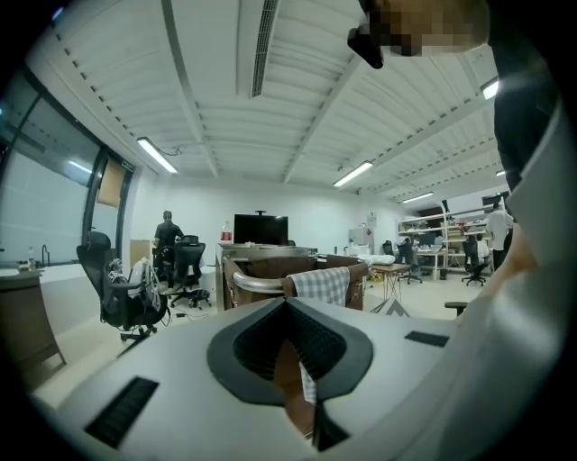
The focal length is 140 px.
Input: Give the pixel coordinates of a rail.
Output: (256, 284)
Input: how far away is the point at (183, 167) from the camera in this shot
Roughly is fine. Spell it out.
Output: Two hundred seventy-seven centimetres.
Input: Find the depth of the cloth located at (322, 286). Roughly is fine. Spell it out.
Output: Twenty-three centimetres.
